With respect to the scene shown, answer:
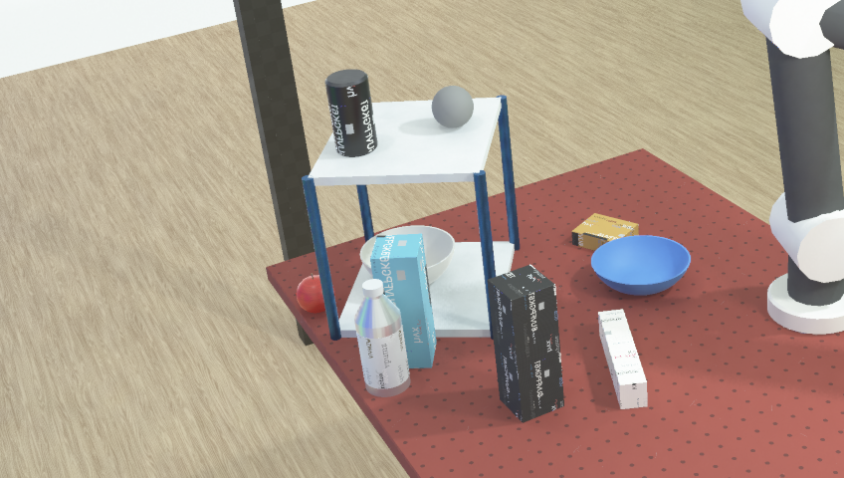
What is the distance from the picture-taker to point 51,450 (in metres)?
3.25

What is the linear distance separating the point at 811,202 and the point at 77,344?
2.55m

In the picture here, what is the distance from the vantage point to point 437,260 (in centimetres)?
210.2

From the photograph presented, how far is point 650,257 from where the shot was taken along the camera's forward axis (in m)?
2.05

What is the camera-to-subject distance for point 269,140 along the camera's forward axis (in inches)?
127.38

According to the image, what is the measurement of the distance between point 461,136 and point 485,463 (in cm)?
52.6

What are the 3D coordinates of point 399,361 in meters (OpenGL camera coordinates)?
(-0.033, -0.181, -1.802)

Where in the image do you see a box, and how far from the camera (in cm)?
(622, 359), 175.8 cm

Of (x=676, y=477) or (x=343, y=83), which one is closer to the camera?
(x=676, y=477)

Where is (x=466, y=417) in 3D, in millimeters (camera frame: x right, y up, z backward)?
(64, -256, -1754)

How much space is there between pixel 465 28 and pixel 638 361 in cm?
422.2

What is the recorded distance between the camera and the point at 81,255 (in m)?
4.21

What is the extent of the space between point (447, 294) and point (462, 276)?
60mm

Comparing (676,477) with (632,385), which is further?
(632,385)

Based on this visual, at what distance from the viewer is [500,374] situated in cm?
174.9

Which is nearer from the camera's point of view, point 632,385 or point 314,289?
point 632,385

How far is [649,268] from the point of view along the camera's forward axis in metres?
2.04

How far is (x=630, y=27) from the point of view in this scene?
18.218ft
